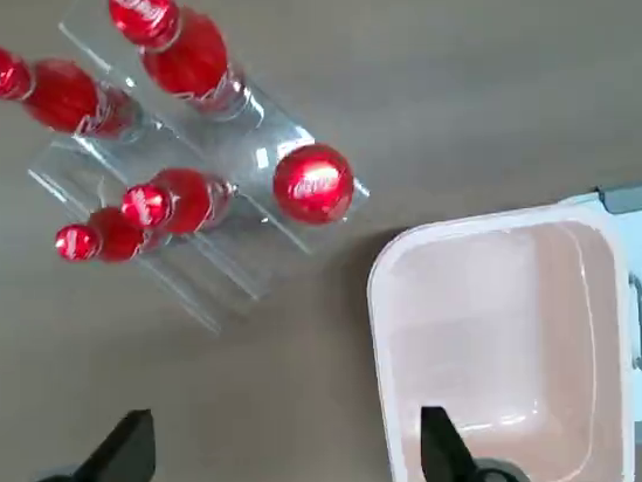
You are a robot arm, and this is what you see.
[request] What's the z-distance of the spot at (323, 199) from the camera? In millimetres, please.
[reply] Its depth is about 213 mm.
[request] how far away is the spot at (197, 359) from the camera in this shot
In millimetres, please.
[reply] That's 567 mm.
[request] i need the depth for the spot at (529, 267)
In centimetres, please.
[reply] 55.1 cm from the camera.
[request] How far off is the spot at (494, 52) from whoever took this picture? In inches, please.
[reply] The camera is 20.4 in from the spot at (494, 52).
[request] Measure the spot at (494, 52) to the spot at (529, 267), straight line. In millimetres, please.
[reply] About 255 mm apart.
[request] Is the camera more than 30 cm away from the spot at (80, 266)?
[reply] yes
